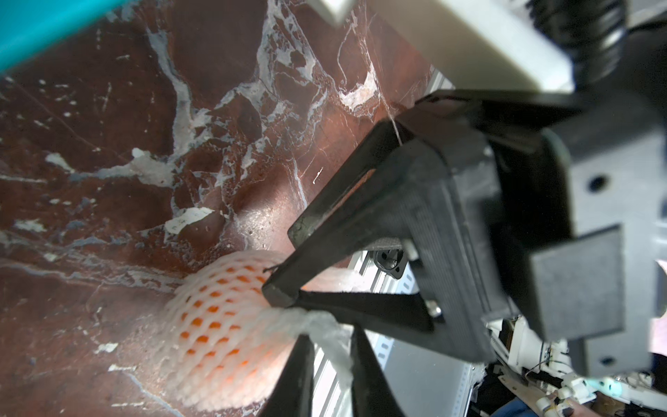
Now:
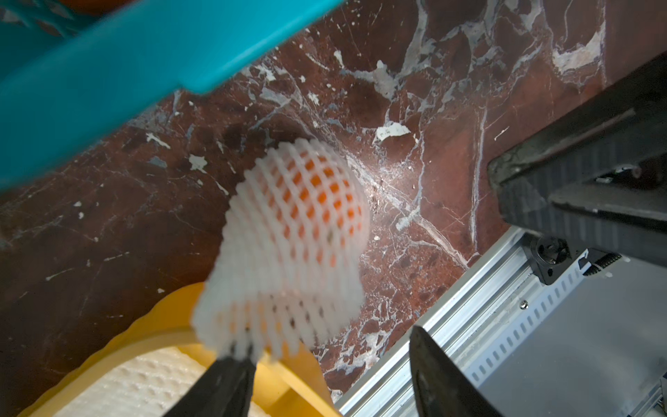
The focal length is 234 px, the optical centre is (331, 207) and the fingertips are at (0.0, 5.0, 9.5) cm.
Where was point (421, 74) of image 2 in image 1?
[204, 148]
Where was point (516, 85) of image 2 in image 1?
[316, 130]
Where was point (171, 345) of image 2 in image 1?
out of view
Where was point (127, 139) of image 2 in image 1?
out of view
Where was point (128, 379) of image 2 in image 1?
out of view
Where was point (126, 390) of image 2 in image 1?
out of view
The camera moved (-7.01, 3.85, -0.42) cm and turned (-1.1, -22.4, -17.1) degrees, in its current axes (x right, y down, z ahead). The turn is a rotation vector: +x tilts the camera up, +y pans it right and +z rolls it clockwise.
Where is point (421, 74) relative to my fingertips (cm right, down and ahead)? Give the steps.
In image 1: (204, 148)
Lens distortion: small
Without the rotation = (204, 148) rotated by (1.1, 22.4, 17.1) degrees = (325, 131)
Disparity in x = 325 - 421 = -96 px
Pixels from centre = 325 - 331 = -6 px
Depth = (focal length · move right - pixels from centre · move ahead) / disparity = (234 · (-7.01) - (-6) · (-0.42)) / (-96) = (-1640.34 - 2.52) / (-96) = -1642.86 / (-96) = 17.1 cm
Right of the camera ≈ 6.6 cm
Down from the camera ≈ -9.1 cm
Offset = (right, down, depth) - fingertips = (6.6, -9.1, 17.1) - (0.0, 5.0, 9.5) = (6.6, -14.1, 7.6) cm
Between the fingers? no
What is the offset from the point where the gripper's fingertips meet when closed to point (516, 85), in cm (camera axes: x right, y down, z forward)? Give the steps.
In image 1: (316, 130)
Lens distortion: small
Without the rotation = (316, 130) rotated by (1.1, 22.4, 17.1) degrees = (436, 132)
Disparity in x = 436 - 516 = -80 px
Pixels from centre = 436 - 331 = 105 px
Depth = (focal length · move right - pixels from centre · move ahead) / disparity = (234 · (-7.01) - 105 · (-0.42)) / (-80) = (-1640.34 - (-44.1)) / (-80) = -1596.24 / (-80) = 20.0 cm
Right of the camera ≈ 15.8 cm
Down from the camera ≈ -9.8 cm
Offset = (right, down, depth) - fingertips = (15.8, -9.8, 20.0) - (0.0, 5.0, 9.5) = (15.8, -14.8, 10.5) cm
Between the fingers? no
